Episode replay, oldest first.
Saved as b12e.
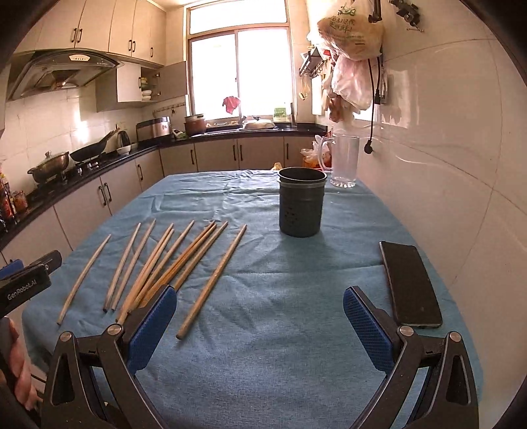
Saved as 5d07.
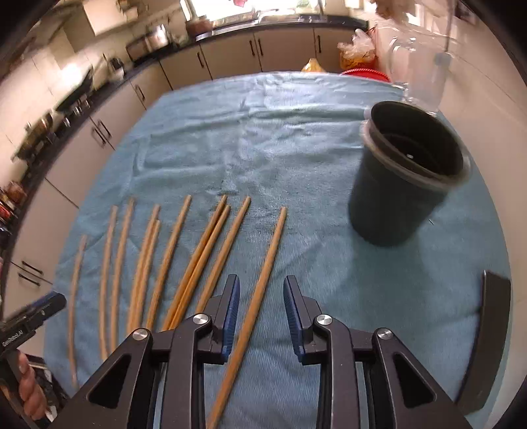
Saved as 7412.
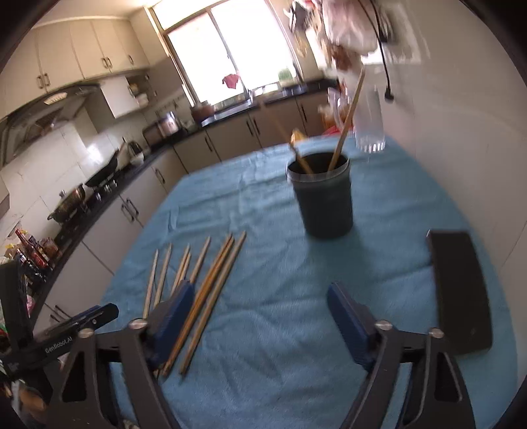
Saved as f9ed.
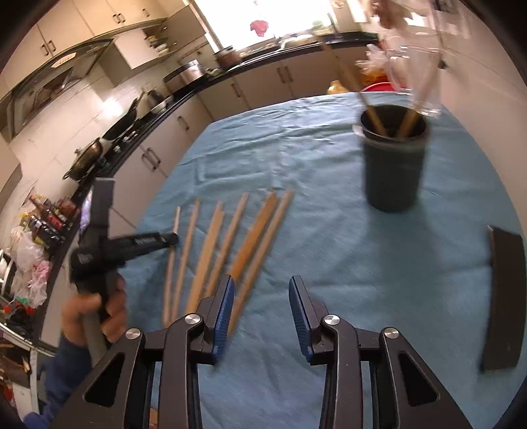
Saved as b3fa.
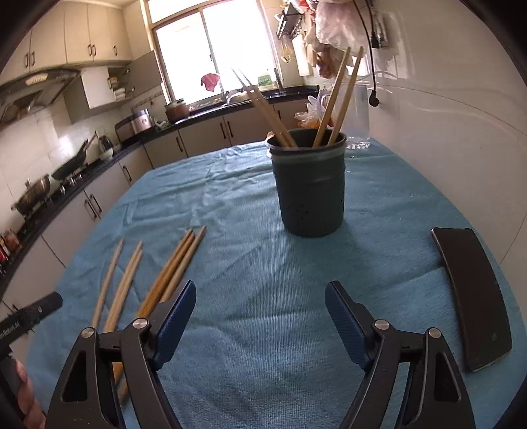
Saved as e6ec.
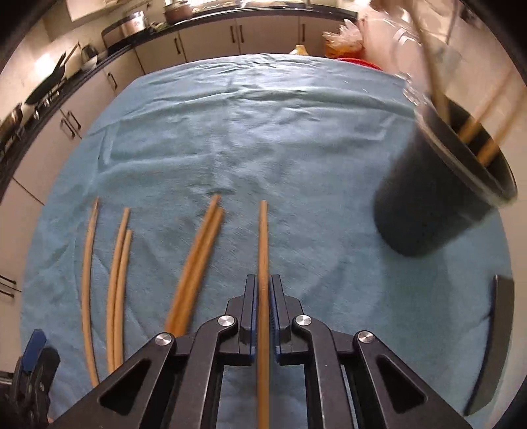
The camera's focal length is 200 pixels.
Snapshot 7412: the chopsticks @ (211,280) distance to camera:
278 mm.
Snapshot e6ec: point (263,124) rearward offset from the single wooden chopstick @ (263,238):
56 mm.
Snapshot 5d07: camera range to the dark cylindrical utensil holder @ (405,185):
91 mm.
